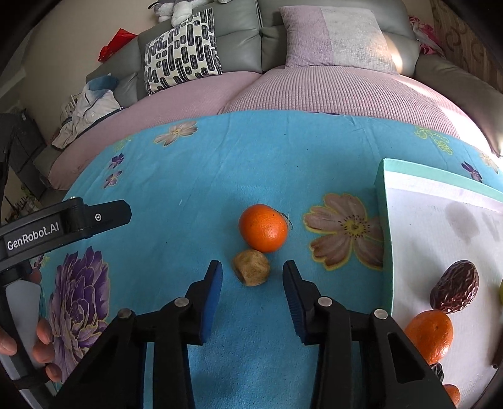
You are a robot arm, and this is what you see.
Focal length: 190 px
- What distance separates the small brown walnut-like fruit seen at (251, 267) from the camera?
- 11.7 cm
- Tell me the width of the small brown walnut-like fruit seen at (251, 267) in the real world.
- 2.3 cm
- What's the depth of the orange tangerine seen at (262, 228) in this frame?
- 12.4 cm
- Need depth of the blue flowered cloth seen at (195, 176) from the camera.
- 21.2 cm
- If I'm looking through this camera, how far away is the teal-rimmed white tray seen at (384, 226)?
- 10.8 cm
